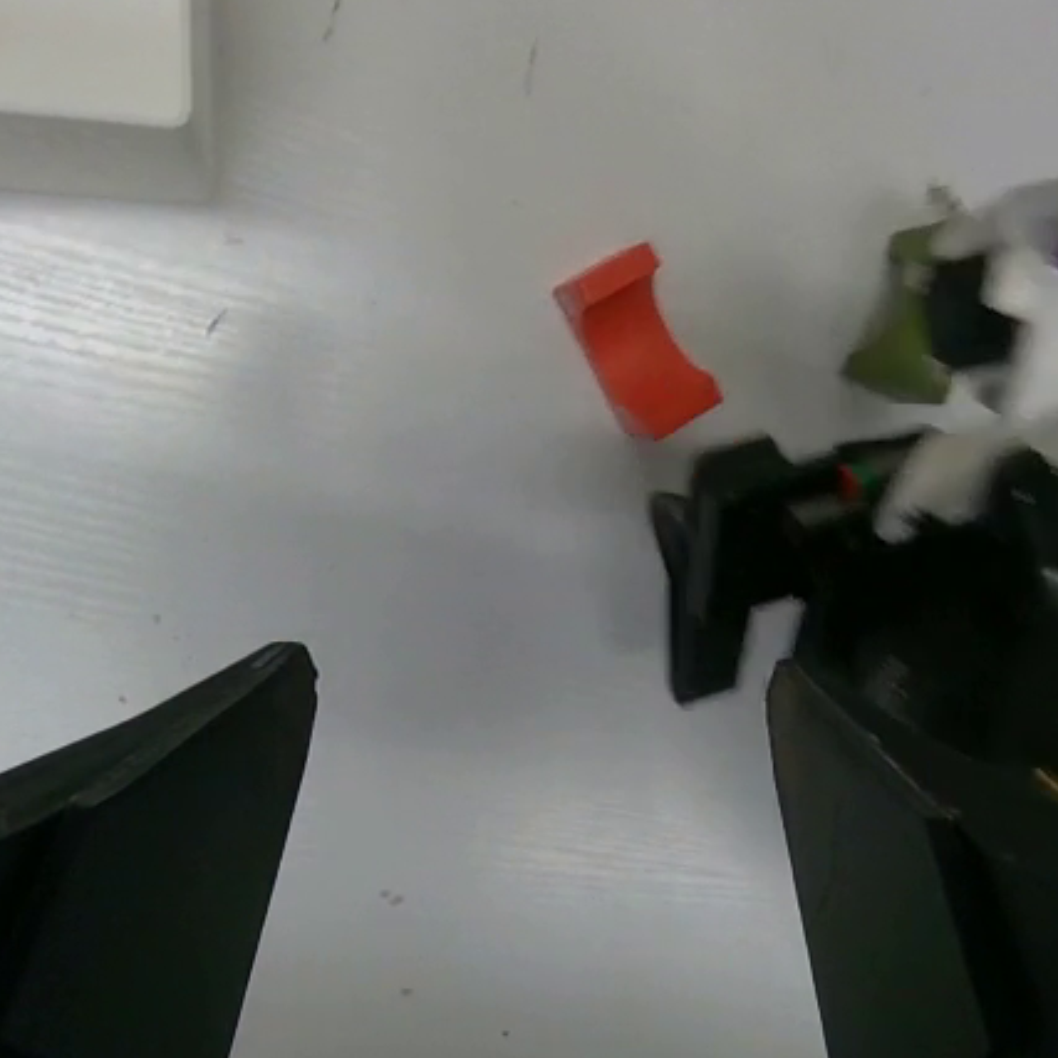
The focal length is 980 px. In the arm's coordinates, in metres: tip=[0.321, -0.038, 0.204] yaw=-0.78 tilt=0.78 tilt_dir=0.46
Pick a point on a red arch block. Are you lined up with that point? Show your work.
Red arch block: pixel (655, 390)
Spot straight below the gripper: (384, 523)
Offset right in the picture: about 0.090 m
Offset up in the picture: about 0.045 m
Picture right, in the arm's axes = (cos(yaw), sin(yaw)) = (cos(-0.78), sin(-0.78)) = (0.711, -0.703)
Picture up, in the arm's axes = (-sin(yaw), cos(yaw)) = (0.703, 0.711)
Move = offset right * picture right + offset up * picture up = 0.090 * (0.711, -0.703) + 0.045 * (0.703, 0.711) = (0.096, -0.031) m
Goal = tip + move = (0.321, -0.038) + (0.096, -0.031) = (0.417, -0.069) m
Length of the move = sqrt(0.096^2 + (-0.031)^2) = 0.101 m
Lined up (within 0.02 m)? 0.101 >= 0.02, so no
